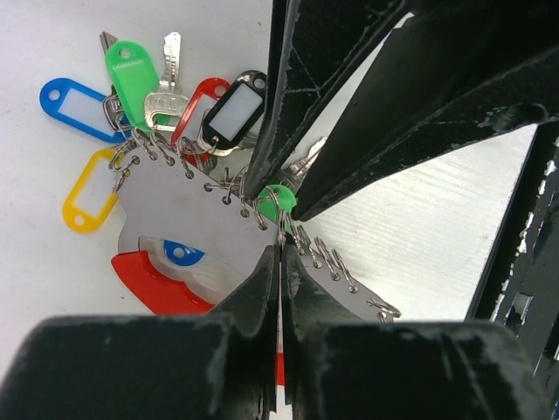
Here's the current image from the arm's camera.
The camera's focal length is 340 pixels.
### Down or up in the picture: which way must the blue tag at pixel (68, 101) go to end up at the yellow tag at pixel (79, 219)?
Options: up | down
down

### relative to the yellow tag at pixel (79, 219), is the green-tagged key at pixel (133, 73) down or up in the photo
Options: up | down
up

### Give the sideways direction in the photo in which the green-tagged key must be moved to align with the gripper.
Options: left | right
right

